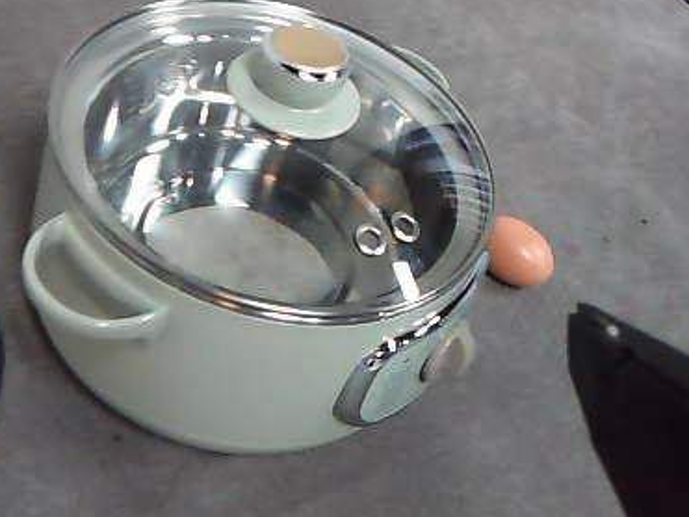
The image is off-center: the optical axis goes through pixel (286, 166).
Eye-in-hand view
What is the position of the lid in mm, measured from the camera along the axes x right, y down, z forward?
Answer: (0, 0, 560)
